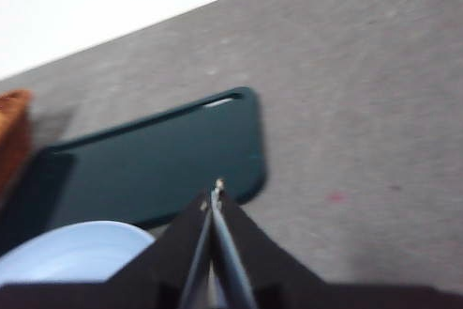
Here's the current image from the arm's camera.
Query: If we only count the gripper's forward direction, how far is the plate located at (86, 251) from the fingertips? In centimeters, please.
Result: 13.8
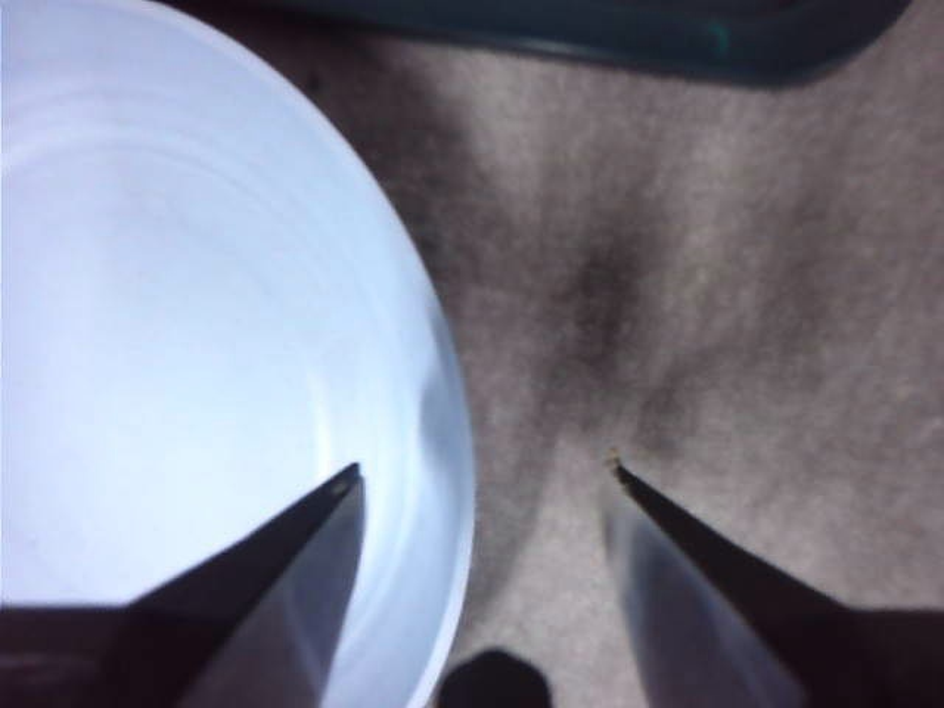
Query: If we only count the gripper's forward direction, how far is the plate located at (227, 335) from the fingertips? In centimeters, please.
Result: 3.0
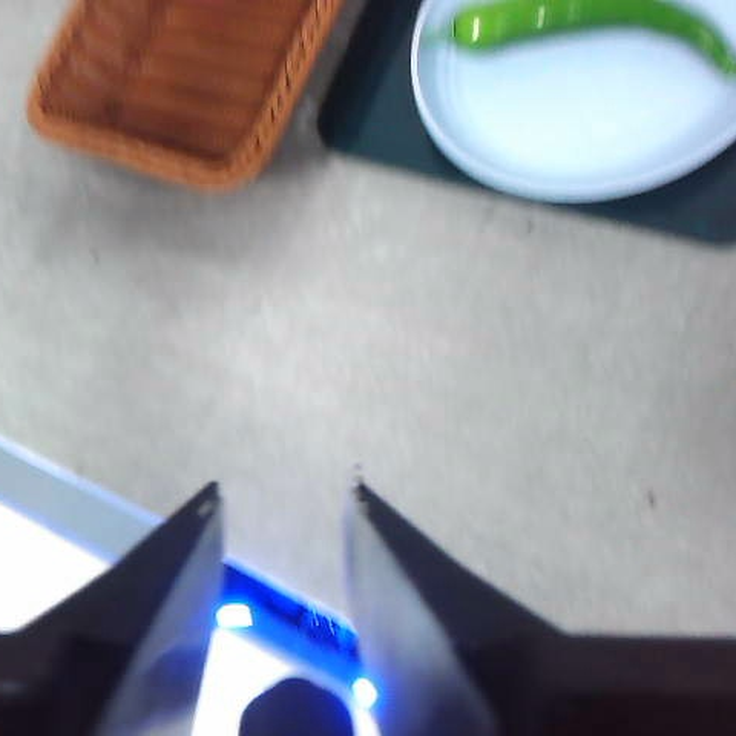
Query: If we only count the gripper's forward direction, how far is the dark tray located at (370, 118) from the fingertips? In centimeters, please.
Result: 35.9
